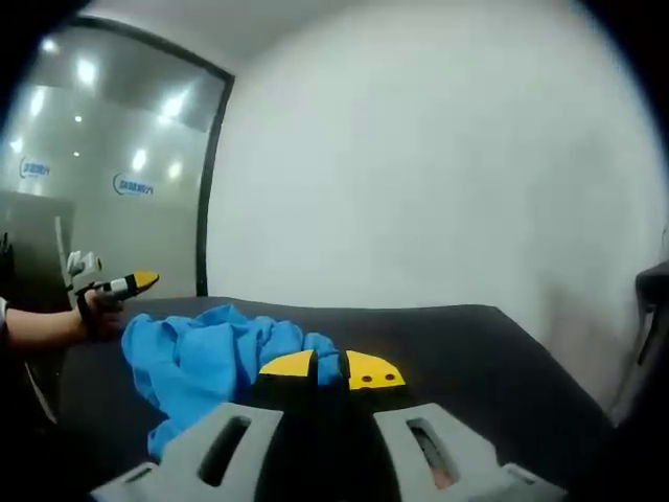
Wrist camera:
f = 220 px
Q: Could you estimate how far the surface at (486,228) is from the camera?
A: Roughly 47.9 cm.
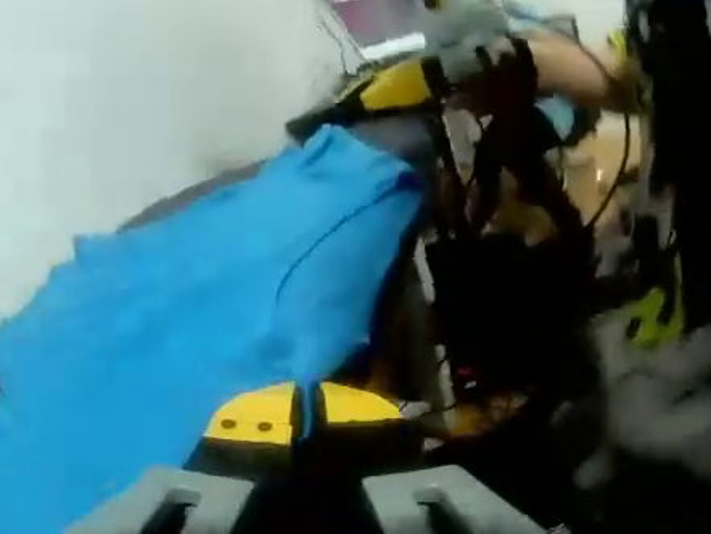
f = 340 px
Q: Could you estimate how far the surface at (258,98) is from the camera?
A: Roughly 116.3 cm.
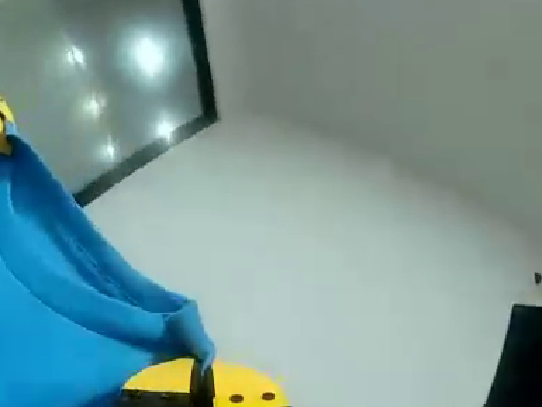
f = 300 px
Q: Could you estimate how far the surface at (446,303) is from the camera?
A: Roughly 74.9 cm.
